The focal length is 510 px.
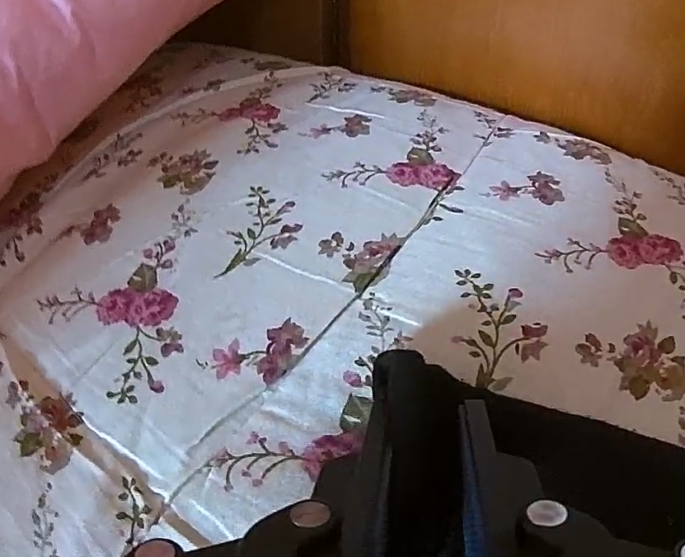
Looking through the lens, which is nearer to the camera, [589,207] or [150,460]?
[150,460]

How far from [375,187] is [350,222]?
0.072ft

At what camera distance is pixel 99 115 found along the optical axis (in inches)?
9.66

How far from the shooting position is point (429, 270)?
157 mm

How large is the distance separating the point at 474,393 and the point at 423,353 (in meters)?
0.02

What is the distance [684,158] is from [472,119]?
0.378 ft

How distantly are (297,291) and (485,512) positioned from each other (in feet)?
0.31

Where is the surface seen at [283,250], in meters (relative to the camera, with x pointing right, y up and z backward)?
(-0.020, 0.009, -0.168)

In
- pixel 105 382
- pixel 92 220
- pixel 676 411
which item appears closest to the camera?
pixel 676 411

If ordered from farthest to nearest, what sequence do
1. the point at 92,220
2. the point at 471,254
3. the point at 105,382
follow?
1. the point at 92,220
2. the point at 471,254
3. the point at 105,382

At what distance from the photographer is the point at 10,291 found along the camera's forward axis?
6.29 inches

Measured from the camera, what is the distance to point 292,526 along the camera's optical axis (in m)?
0.07

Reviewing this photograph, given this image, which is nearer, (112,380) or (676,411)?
(676,411)

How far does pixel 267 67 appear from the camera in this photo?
0.28 m

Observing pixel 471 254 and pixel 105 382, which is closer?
pixel 105 382

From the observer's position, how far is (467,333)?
13.9 centimetres

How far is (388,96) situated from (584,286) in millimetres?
144

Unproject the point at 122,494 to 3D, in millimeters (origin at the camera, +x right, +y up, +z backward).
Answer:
(-58, -54, -112)

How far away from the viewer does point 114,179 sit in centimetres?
20.3

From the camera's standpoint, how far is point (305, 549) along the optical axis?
0.07m

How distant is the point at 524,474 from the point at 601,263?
0.10 metres

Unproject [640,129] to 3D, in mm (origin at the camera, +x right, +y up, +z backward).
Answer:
(150, 77, -218)

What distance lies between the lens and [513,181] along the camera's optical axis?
186mm
